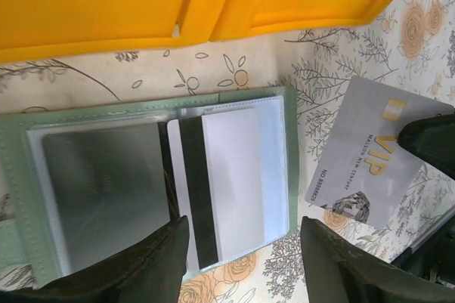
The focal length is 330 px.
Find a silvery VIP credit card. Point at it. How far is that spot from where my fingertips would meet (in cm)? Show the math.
Where the fingertips would meet: pixel (246, 225), depth: about 14.9 cm
Silvery VIP credit card: pixel (366, 169), depth: about 18.9 cm
Ahead = object depth - fingertip depth = 18.9 - 14.9 = 4.0 cm
Right of the fingertips: about 6.9 cm
Down from the fingertips: about -2.8 cm
Distance = sqrt(ahead^2 + right^2 + down^2) = sqrt(4.0^2 + 6.9^2 + (-2.8)^2) = 8.5 cm
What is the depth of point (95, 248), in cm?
15.6
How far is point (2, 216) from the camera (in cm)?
13.1
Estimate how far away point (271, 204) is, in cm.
21.1
